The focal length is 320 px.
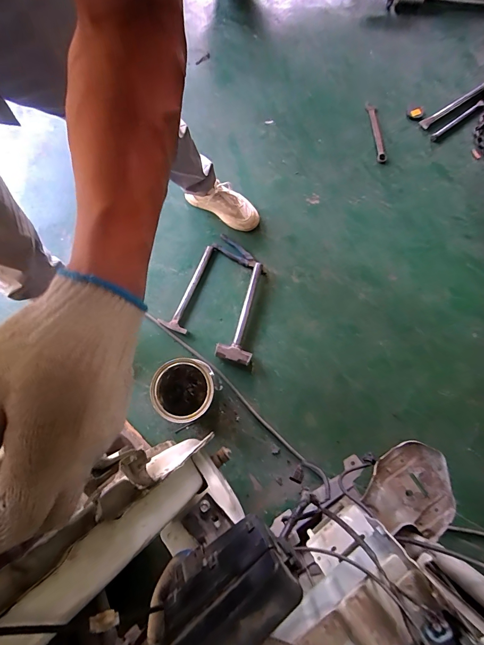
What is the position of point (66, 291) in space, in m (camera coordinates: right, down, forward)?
(-0.096, -0.017, 0.178)

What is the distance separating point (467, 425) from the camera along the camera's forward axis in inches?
37.83

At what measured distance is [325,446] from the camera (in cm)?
93.7

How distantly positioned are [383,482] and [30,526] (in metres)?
0.68

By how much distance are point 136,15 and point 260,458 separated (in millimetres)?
959

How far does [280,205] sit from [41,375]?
3.545 feet

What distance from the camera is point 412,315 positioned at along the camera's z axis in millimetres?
1027

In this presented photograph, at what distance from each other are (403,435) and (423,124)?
106.2 centimetres

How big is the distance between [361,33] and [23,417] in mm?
1650

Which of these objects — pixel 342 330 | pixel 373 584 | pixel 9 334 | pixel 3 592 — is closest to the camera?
pixel 9 334

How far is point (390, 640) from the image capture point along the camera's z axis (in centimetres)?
35.3

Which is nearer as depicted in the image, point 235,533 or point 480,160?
point 235,533

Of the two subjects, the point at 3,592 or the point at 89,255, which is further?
the point at 3,592

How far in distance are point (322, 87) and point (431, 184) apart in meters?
0.51

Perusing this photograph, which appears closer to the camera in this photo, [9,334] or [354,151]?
[9,334]

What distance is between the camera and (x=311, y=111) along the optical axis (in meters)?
1.13

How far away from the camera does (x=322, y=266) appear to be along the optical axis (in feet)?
3.48

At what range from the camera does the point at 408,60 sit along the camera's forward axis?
1160 mm

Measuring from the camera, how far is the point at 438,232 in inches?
43.08

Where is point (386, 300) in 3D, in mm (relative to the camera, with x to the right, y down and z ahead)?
(459, -70, 1031)

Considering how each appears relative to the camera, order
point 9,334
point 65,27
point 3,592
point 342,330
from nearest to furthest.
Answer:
1. point 9,334
2. point 3,592
3. point 65,27
4. point 342,330

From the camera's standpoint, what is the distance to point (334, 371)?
0.98m

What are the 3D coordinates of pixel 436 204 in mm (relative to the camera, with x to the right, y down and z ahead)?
(661, -400, 1104)
